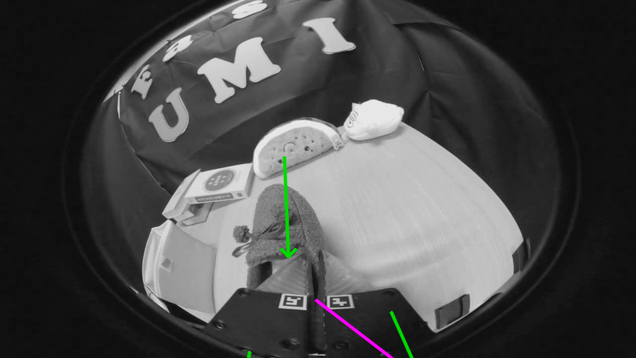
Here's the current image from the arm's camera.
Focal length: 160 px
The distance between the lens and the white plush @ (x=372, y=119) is 42cm.
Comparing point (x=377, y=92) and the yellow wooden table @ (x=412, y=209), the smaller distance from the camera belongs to the yellow wooden table @ (x=412, y=209).
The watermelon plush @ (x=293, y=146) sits 46cm from the camera.
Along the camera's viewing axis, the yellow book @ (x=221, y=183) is 48cm out.
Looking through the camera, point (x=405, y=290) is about 17cm away.
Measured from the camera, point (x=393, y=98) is 68cm away.
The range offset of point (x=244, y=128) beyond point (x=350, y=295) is 61cm.
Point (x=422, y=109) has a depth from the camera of 65cm.
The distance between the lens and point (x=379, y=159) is 42cm.
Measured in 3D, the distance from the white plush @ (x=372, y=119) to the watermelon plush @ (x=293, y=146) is 25cm.
